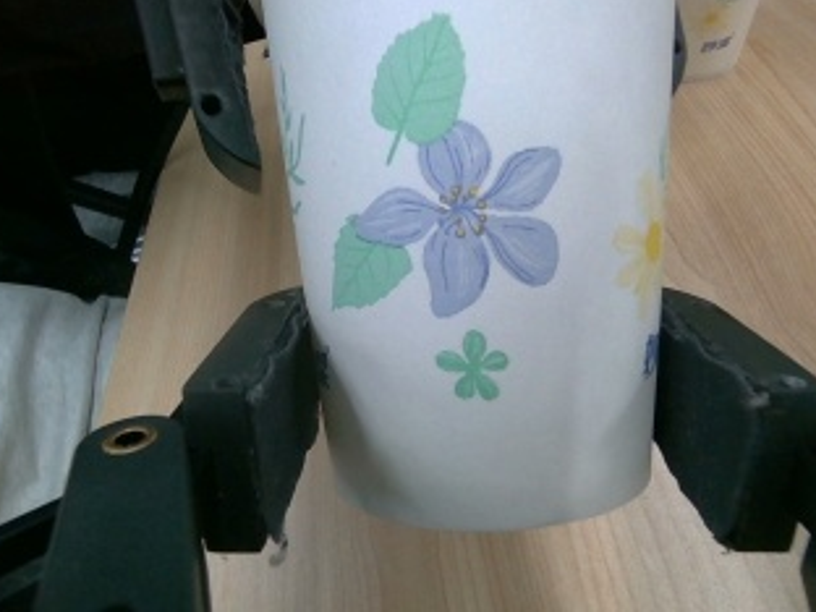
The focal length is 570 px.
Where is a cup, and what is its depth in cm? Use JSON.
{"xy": [474, 95], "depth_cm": 6.4}
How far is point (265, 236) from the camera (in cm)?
29.0
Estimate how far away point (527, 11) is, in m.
0.062
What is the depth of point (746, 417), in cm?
6.7
